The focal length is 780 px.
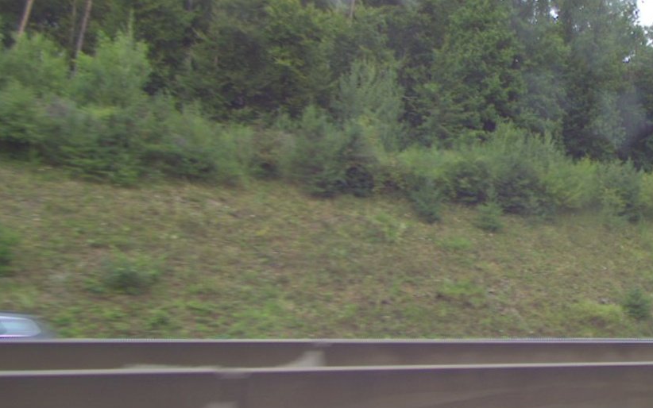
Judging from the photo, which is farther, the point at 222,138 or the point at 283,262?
the point at 222,138

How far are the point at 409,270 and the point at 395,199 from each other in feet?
22.6

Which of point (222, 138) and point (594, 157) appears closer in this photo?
point (222, 138)

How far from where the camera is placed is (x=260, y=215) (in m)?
37.1

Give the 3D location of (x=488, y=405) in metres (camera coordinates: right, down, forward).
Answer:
(1.59, 1.89, 7.42)

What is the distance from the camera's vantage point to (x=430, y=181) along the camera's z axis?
4283 cm

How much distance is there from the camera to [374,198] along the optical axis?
1673 inches

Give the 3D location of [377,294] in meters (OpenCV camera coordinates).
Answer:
(2.24, 3.77, 33.87)

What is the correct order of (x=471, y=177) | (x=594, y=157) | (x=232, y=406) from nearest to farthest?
(x=232, y=406)
(x=471, y=177)
(x=594, y=157)

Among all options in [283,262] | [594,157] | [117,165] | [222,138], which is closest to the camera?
[283,262]

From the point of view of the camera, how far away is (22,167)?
35.2 metres

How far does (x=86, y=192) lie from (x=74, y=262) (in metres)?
5.38

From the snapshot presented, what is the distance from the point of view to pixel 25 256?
1166 inches

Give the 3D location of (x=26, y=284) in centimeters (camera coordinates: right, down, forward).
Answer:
(-999, 269, 2766)

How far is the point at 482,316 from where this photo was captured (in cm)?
3498

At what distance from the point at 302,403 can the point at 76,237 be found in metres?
26.7

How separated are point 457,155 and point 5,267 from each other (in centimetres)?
2598

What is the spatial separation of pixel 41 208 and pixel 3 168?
312 centimetres

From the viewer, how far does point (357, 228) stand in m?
38.7

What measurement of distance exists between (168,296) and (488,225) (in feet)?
67.2

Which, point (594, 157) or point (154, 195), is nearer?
point (154, 195)

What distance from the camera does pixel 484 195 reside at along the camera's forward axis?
44.6m

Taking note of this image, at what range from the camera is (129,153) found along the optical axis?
3709 cm
